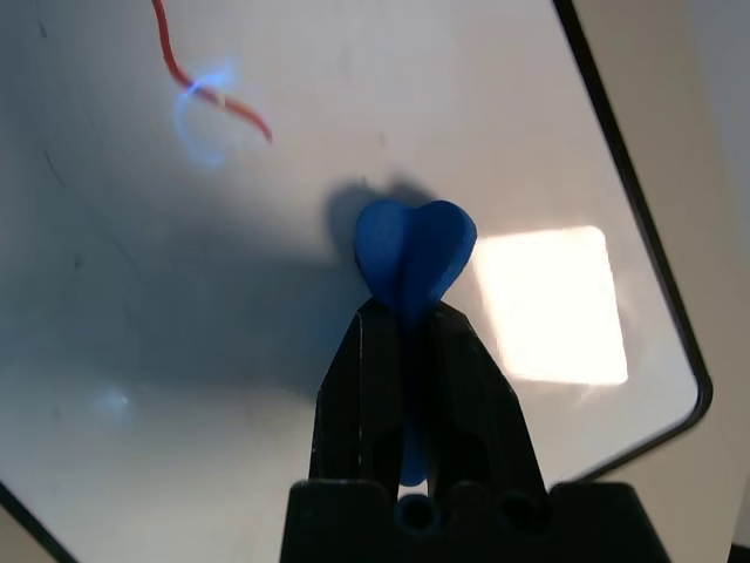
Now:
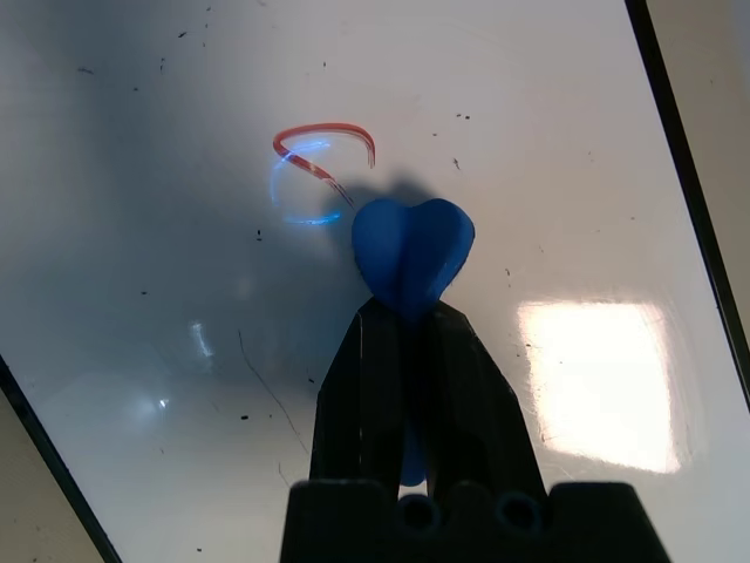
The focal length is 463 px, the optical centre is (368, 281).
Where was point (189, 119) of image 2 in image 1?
out of view
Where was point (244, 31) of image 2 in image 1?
out of view
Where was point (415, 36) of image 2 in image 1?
out of view
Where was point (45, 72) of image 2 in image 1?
out of view
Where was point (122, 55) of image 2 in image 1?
out of view
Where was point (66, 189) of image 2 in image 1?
out of view
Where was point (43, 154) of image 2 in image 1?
out of view
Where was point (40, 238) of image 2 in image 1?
out of view
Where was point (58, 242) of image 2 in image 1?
out of view
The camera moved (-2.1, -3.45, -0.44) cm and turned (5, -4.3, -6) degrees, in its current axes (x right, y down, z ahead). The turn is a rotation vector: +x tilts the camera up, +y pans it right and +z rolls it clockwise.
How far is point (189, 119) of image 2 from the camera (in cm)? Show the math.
Match in image 1: out of view, so can't triangulate
Depth by eye ≈ 12.6 cm
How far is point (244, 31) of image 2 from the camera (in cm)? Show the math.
Match in image 1: out of view, so can't triangulate
Depth by eye ≈ 12.3 cm
